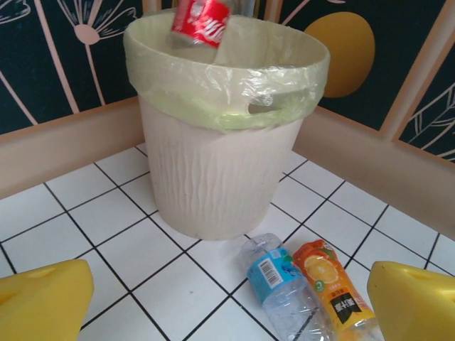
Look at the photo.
Do you need to move left to be aligned with the orange juice bottle seen at [330, 284]?
a) No
b) Yes
a) No
up or down in the cam view to aim at the orange juice bottle seen at [330, 284]
a) up
b) down
b) down
Tell me the sideways offset of the cream bin seen at [221, 170] relative to the end effector.
Left 0.009 m.
